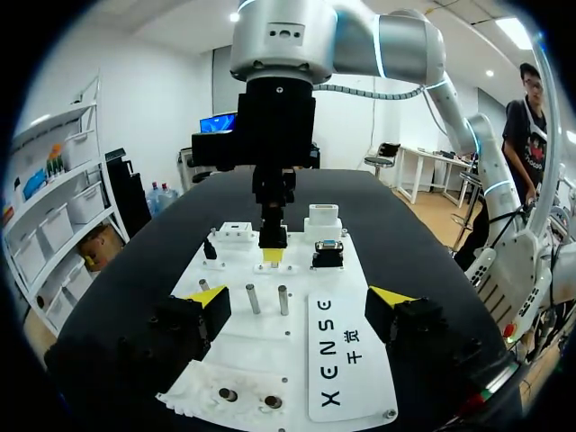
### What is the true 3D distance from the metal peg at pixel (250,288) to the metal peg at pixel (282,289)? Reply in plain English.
That's roughly 3.0 centimeters.

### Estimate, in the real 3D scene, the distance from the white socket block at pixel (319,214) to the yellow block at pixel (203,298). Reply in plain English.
Somewhere around 22.4 centimeters.

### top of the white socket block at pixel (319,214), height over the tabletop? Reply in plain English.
Its top is 6.4 centimeters up.

